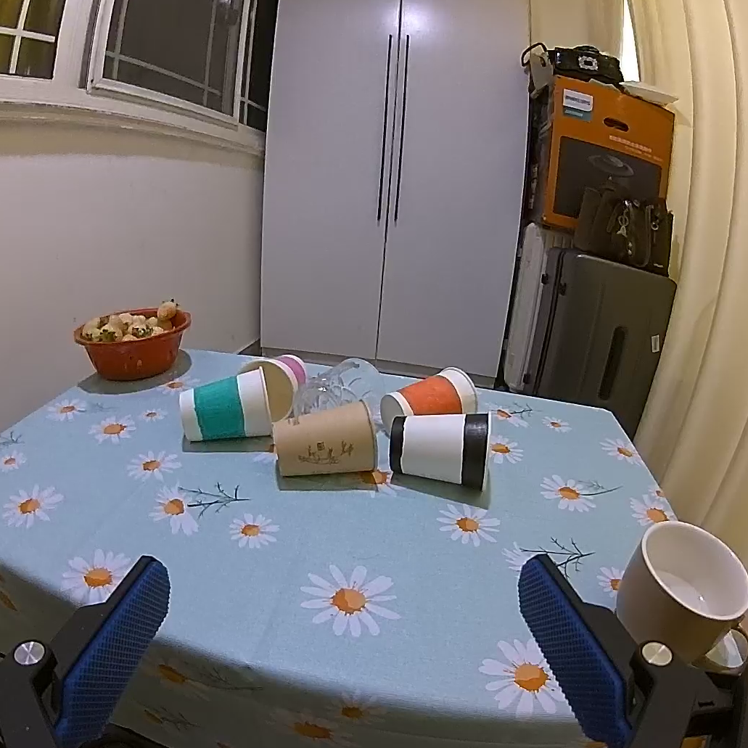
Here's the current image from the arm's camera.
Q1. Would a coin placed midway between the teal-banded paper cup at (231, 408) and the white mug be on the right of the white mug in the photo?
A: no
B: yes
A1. A: no

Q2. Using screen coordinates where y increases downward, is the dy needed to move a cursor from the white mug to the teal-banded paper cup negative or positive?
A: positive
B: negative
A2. B: negative

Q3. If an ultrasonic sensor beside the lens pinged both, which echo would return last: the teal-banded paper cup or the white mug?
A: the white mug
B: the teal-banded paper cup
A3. B: the teal-banded paper cup

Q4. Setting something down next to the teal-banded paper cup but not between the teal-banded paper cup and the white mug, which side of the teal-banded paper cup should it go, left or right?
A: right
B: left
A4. B: left

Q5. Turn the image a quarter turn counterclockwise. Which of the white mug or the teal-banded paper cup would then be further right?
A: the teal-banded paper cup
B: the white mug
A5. B: the white mug

